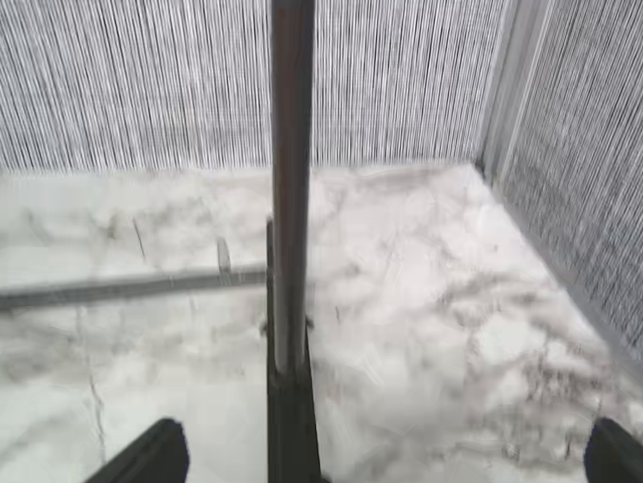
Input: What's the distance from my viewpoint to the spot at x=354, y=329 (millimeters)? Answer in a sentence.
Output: Looking through the camera, the spot at x=354, y=329 is about 323 millimetres away.
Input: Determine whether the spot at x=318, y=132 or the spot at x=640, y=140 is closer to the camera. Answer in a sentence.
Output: The nearer to the camera, of the spot at x=318, y=132 and the spot at x=640, y=140, is the spot at x=640, y=140.
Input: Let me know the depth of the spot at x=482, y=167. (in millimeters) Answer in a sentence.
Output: Seen from the camera, the spot at x=482, y=167 lies at a depth of 558 millimetres.
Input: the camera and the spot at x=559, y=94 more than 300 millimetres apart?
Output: Yep
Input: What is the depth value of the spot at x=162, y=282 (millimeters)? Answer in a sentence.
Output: The distance from the camera to the spot at x=162, y=282 is 369 millimetres.
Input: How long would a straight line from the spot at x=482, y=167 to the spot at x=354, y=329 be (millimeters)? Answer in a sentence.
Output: As the crow flies, the spot at x=482, y=167 to the spot at x=354, y=329 is 349 millimetres.
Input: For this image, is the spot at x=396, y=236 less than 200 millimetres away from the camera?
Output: Nope
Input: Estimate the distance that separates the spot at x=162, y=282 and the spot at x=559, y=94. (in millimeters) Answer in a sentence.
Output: The distance of the spot at x=162, y=282 from the spot at x=559, y=94 is about 434 millimetres.
